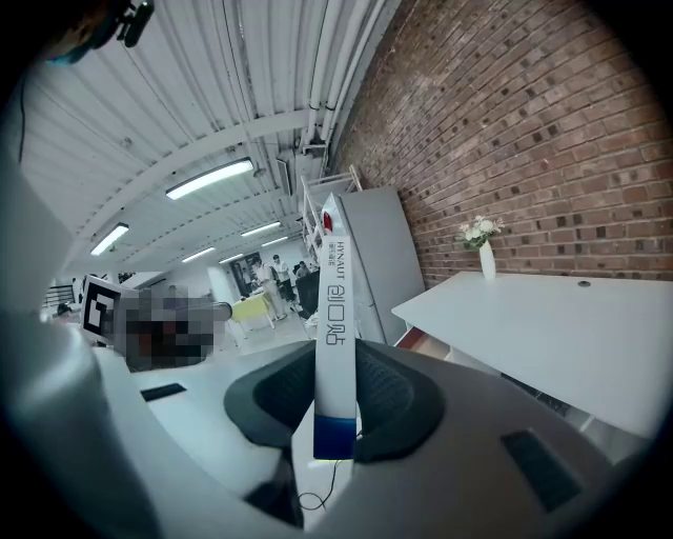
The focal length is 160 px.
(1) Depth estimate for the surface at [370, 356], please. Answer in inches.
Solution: about 2.9in
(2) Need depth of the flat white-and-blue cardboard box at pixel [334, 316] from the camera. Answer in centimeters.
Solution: about 9.4cm
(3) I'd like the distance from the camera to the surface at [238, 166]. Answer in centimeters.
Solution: about 161.7cm
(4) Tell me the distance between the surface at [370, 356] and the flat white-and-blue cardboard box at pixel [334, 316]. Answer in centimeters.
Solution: about 3.1cm
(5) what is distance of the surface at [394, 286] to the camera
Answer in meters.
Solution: about 1.184m
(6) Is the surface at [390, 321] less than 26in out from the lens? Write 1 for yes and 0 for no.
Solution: 0
